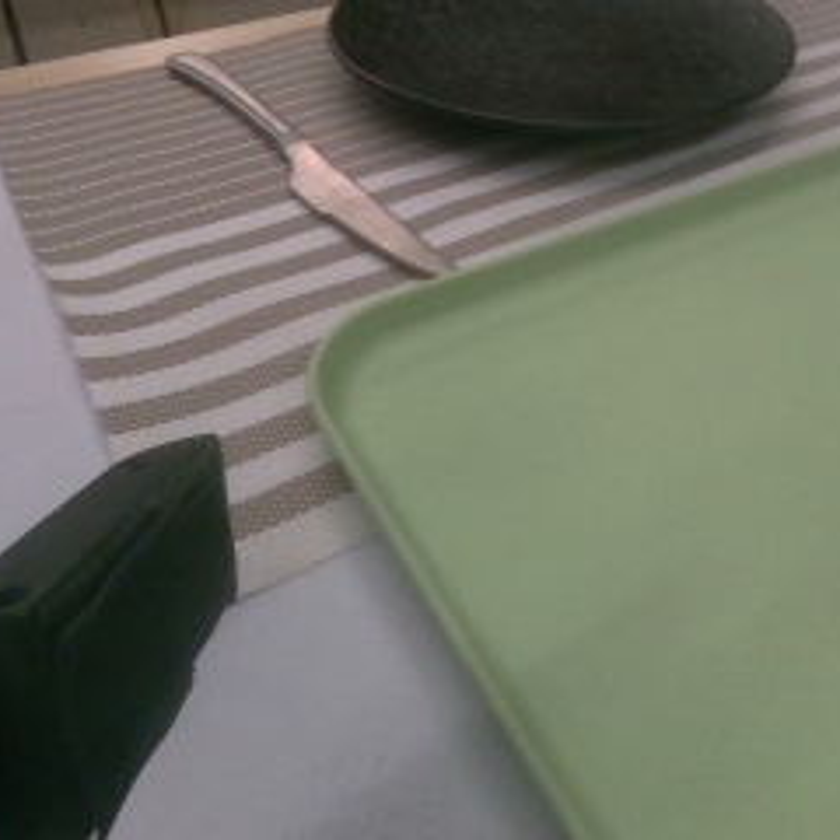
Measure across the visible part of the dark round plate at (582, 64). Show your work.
Physical size ≈ 18.5 cm
Edge pixels: (344, 64), (789, 64)
Size in the image = 789 - 344 = 445 px
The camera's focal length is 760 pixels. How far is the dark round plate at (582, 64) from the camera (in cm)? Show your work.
Distance from the camera = focal length × physical size / size in the image = 760 × 18.5 / 445 = 31.6 cm
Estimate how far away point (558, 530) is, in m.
0.179
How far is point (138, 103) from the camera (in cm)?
33.3
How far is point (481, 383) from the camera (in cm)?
21.1
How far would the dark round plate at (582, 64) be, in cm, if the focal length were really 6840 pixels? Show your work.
Distance from the camera = focal length × physical size / size in the image = 6840 × 18.5 / 445 = 284.4 cm
